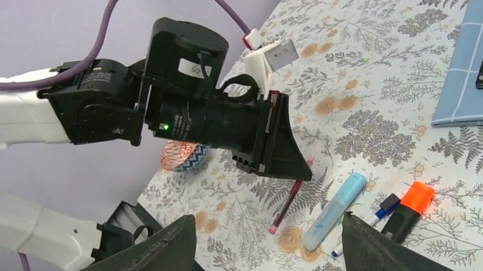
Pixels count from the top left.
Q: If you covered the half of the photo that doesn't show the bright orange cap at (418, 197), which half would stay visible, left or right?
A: Right.
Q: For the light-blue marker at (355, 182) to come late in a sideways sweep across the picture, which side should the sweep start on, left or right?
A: Left.
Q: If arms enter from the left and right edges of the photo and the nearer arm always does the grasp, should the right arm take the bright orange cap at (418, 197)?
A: Yes.
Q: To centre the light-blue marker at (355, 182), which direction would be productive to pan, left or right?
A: Right.
